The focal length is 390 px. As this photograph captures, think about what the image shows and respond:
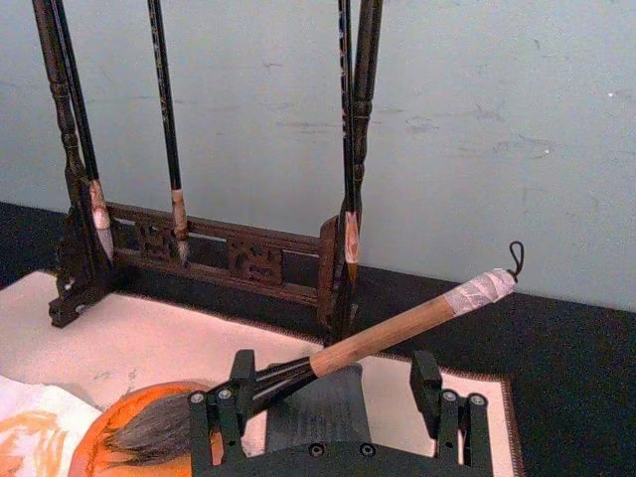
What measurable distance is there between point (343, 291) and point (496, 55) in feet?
0.835

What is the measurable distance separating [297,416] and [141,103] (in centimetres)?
42.6

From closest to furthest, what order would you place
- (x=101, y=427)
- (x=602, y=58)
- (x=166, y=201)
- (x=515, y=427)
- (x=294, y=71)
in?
(x=101, y=427)
(x=515, y=427)
(x=602, y=58)
(x=294, y=71)
(x=166, y=201)

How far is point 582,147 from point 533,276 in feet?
0.465

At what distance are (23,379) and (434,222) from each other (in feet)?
1.330

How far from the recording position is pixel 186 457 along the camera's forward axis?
225 millimetres

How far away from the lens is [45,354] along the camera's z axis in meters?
0.333

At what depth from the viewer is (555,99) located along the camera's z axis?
34.8cm

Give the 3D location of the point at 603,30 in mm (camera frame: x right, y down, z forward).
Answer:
(235, -171, 317)

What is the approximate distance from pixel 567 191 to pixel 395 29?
0.747 feet

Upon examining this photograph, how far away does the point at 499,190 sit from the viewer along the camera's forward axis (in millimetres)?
396

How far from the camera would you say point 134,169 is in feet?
1.744

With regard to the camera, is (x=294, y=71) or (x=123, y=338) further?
(x=294, y=71)

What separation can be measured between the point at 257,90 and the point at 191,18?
103 mm

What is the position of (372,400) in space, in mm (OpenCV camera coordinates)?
(42, 122, 292)

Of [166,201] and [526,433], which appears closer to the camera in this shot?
[526,433]

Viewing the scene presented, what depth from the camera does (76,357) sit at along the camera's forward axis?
0.331 metres

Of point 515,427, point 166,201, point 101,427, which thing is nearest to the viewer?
point 101,427

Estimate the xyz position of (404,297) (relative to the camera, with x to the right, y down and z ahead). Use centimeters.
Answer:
(9.4, 6.2, 41.3)

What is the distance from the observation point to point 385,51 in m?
0.374

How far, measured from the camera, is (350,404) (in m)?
0.236

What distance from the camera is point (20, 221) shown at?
57.4 centimetres

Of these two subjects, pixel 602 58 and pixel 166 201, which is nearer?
pixel 602 58
